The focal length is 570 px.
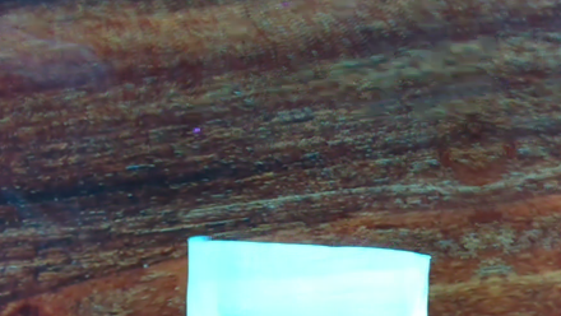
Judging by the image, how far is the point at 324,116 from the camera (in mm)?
366

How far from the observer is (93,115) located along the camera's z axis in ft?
1.233

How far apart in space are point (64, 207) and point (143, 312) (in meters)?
0.083

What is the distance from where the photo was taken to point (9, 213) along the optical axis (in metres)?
0.373

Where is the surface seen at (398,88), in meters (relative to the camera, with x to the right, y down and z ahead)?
(0.075, -0.044, 0.365)

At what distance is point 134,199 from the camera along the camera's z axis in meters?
0.368

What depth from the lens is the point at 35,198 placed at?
0.373 metres

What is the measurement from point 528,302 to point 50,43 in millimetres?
342

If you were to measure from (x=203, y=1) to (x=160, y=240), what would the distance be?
15.4 cm

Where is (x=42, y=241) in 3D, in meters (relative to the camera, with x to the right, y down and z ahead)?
(-0.148, 0.053, 0.369)

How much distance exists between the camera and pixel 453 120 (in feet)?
1.183

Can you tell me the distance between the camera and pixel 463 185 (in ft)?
1.167

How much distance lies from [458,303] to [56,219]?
257 millimetres

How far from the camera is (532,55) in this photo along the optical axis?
1.185ft

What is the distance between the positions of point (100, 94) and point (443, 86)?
21.7cm

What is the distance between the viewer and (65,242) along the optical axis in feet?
1.208

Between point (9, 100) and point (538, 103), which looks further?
point (9, 100)

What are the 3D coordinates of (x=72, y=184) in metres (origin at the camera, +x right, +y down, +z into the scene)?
(-0.131, 0.017, 0.372)

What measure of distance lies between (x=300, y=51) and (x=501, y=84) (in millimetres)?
129
